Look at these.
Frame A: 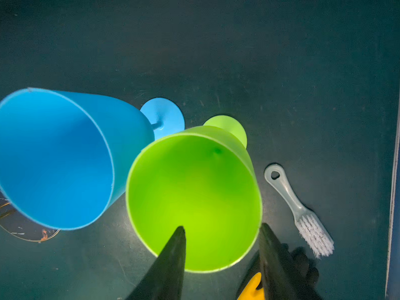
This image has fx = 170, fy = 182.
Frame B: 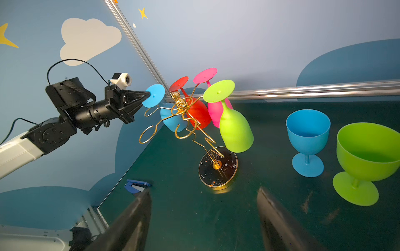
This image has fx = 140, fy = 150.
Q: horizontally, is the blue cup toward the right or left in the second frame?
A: right
